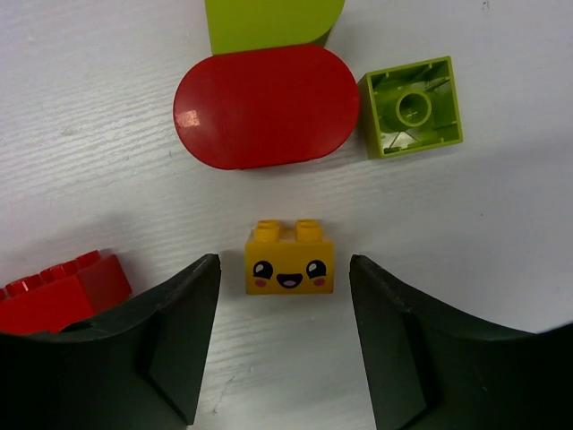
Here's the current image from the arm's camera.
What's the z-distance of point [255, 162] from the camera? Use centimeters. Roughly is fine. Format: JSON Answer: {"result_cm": 12}
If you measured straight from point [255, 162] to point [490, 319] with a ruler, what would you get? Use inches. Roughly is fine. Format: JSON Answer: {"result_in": 5}
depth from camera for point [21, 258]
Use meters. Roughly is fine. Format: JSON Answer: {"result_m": 0.16}
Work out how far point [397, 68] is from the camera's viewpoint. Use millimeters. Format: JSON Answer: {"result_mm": 126}
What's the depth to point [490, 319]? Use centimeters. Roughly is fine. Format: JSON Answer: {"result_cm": 16}
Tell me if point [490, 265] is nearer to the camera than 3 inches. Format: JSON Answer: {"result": false}
